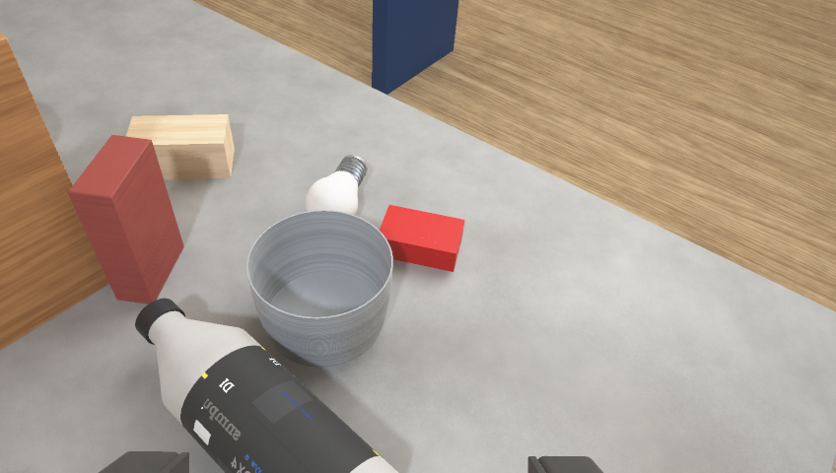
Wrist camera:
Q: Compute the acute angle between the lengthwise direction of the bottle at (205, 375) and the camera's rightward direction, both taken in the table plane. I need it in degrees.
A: about 42°
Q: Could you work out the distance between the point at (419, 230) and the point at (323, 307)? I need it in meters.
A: about 0.10 metres
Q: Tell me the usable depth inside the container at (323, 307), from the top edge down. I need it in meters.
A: about 0.06 metres
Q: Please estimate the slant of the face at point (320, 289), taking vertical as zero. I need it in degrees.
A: about 90°
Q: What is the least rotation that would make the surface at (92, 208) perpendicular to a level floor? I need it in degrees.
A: about 0°
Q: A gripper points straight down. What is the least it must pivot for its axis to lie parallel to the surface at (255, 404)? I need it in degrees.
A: about 84°
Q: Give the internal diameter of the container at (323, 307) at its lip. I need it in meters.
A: about 0.10 metres
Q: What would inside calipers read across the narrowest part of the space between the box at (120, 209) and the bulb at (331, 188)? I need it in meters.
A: about 0.10 metres
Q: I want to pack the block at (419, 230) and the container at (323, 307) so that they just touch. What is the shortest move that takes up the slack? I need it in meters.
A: about 0.03 metres
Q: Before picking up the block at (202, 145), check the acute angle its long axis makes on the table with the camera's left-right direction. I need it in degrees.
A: about 7°
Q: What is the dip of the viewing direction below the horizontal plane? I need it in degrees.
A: about 46°
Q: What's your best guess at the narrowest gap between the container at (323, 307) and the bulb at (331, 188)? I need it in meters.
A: about 0.03 metres
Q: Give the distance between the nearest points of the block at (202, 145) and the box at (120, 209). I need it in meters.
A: about 0.08 metres
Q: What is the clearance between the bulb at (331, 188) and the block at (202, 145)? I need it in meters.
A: about 0.09 metres
